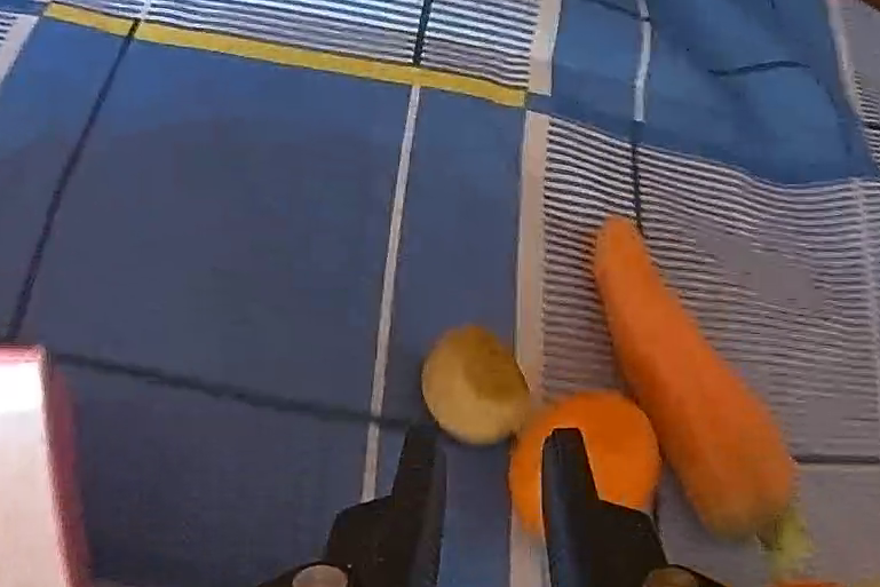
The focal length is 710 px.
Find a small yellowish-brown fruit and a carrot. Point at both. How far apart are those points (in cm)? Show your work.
Small yellowish-brown fruit: pixel (475, 385), depth ≈ 16.0 cm
Carrot: pixel (683, 381), depth ≈ 17.7 cm
Offset in the image plane ≈ 5.4 cm
Depth offset = 17.7 - 16.0 = 1.7 cm
Distance = sqrt(offset in the image plane^2 + depth offset^2) = sqrt(5.4^2 + 1.7^2) = 5.7 cm
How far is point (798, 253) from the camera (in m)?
0.235
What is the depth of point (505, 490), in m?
0.169
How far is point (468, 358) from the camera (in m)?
0.162
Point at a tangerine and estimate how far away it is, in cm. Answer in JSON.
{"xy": [617, 438], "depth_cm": 15.6}
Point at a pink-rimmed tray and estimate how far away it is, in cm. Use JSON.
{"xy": [54, 449], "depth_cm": 11.3}
